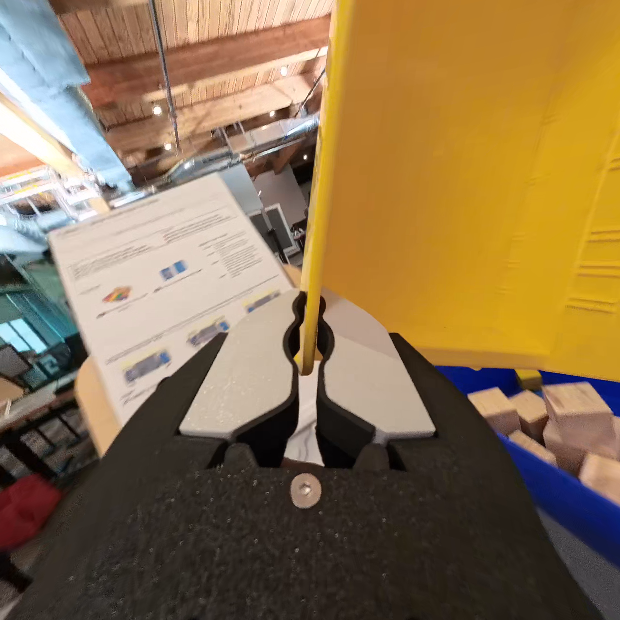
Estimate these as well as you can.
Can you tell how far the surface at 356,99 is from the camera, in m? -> 0.167 metres
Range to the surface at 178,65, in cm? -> 316.4 centimetres
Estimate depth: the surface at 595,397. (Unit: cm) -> 25.0 centimetres
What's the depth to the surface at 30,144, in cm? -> 272.6 centimetres
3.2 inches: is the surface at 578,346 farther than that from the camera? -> Yep
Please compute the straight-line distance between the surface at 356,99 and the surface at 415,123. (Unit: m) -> 0.044 metres
